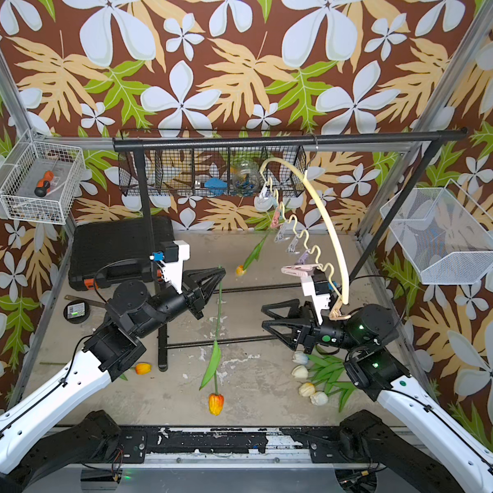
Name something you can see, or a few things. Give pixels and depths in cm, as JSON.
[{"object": "blue object in basket", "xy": [215, 185], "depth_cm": 96.5}, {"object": "black plastic tool case", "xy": [92, 263], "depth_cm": 102.7}, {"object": "red black screwdriver", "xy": [43, 187], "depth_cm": 81.3}, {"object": "black base rail", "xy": [81, 445], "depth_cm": 58.5}, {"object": "white wire basket", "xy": [39, 182], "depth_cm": 81.5}, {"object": "round black digital scale", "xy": [80, 312], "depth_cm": 97.6}]
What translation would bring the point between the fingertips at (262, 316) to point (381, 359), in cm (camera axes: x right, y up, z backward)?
21.1, -7.0, 5.3
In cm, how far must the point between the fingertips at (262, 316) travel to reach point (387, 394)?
24.7
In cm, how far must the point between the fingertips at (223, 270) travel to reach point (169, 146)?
25.2
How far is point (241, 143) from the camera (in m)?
0.514
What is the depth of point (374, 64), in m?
0.798
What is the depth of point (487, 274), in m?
0.706
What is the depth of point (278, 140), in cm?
51.8
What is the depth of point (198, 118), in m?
0.904
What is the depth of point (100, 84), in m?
0.832
